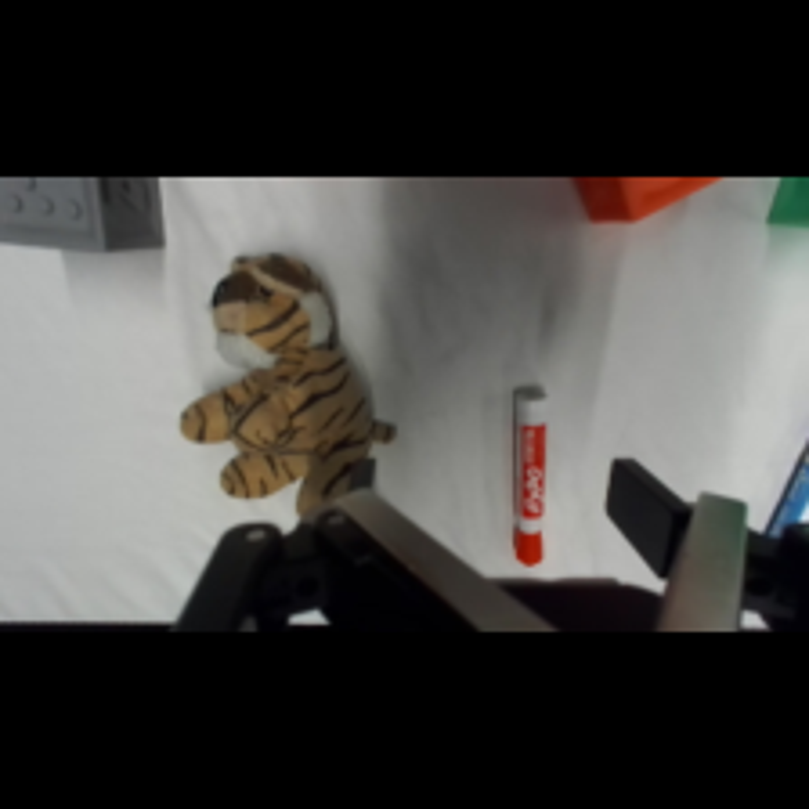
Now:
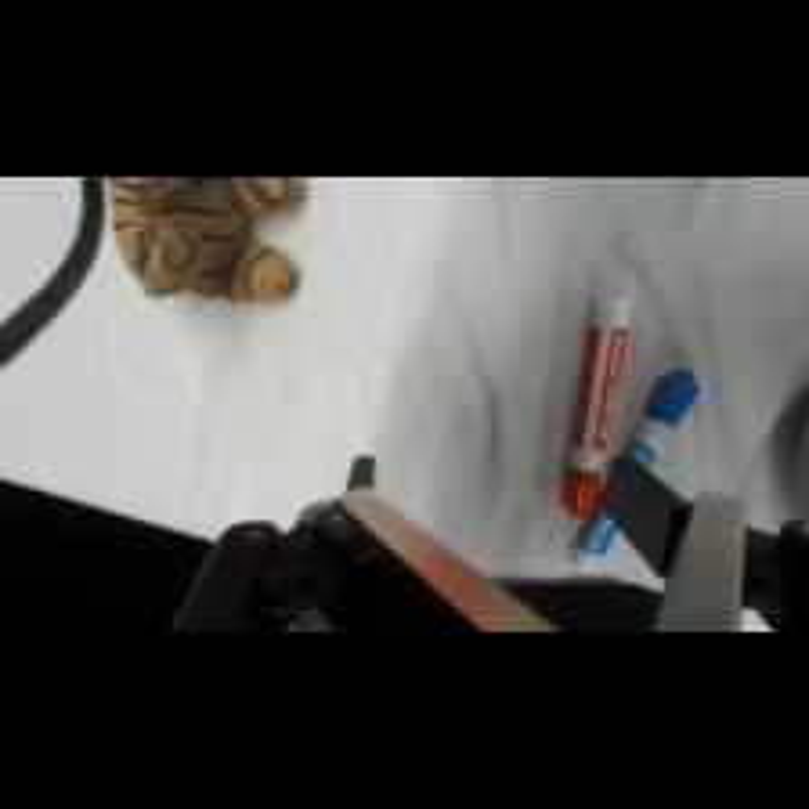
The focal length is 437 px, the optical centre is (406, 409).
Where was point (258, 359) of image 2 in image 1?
[468, 474]
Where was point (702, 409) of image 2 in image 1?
out of view
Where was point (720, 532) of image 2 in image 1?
on the gripper
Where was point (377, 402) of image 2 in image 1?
[580, 483]
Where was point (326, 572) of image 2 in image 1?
on the gripper
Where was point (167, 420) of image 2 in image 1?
hidden
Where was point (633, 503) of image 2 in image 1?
on the gripper
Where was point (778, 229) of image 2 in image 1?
out of view
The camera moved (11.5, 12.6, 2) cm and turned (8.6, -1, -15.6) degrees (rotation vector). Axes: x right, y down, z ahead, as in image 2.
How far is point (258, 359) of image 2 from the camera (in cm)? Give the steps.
Match in image 1: (468, 474)
Lens distortion: small
With the camera's turn undone = (468, 474) rotated by (-8.6, 1, 15.6) degrees = (448, 559)
Parallax in y = 559 − 359 = 200 px
Pixels from centre = 559 − 409 = 150 px
Depth = (focal length × move down − pixels from centre × move ahead) ÷ parallax = (437 × 12.6 − 150 × 2) ÷ 200 = (5506.2 − 300) ÷ 200 = 5206.2 ÷ 200 = 26.0 cm
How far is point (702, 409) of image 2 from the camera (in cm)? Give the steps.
Match in image 1: out of view, so can't triangulate
Estimated depth ≈ 23.8 cm
